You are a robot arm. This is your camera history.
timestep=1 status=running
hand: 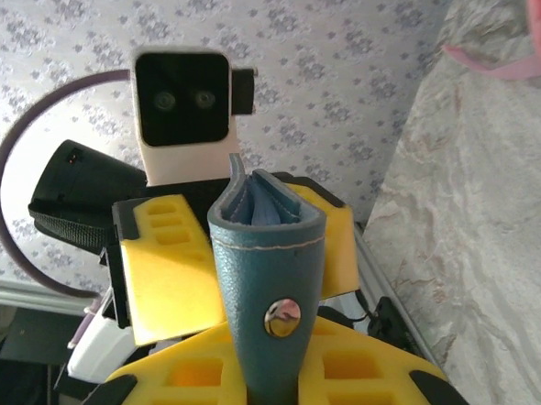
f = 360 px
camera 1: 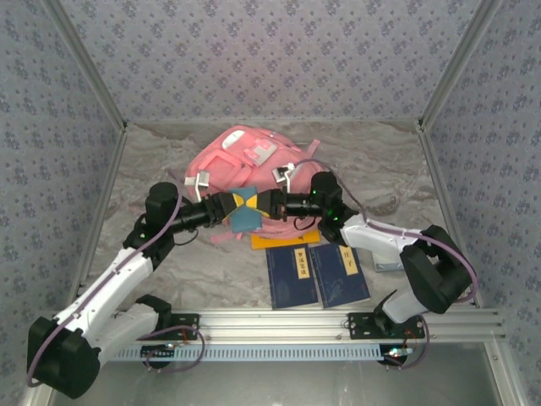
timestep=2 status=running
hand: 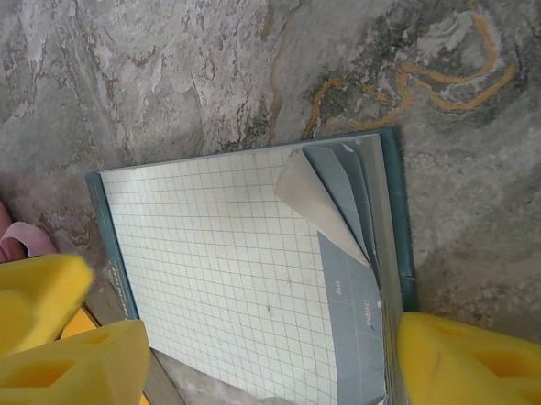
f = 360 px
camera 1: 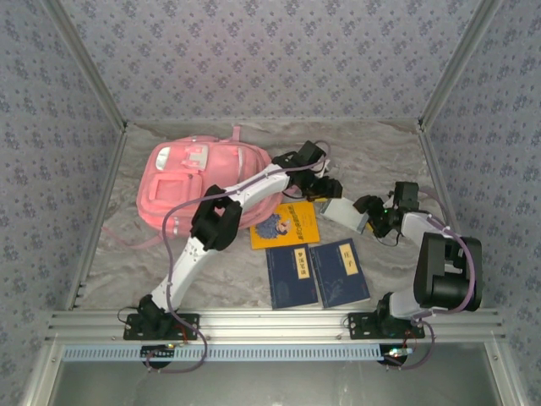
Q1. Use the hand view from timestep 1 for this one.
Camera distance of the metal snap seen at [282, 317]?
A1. 5.7 centimeters.

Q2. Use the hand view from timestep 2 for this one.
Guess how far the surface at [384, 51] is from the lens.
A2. 8.7 centimeters.

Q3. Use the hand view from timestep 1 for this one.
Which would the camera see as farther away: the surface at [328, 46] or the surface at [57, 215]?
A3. The surface at [328, 46].

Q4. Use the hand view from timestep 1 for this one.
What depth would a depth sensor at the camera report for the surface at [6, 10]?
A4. 53.3 centimeters.

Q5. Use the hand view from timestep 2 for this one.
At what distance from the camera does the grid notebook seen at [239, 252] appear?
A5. 12.9 centimeters.

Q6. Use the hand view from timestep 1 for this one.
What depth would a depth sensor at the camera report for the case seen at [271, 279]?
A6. 5.5 centimeters.

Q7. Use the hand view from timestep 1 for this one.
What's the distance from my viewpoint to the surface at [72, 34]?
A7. 55.0 centimeters.

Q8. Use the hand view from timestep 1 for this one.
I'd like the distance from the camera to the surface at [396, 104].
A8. 62.1 centimeters.

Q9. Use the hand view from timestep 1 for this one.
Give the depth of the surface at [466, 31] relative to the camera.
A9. 45.2 centimeters.

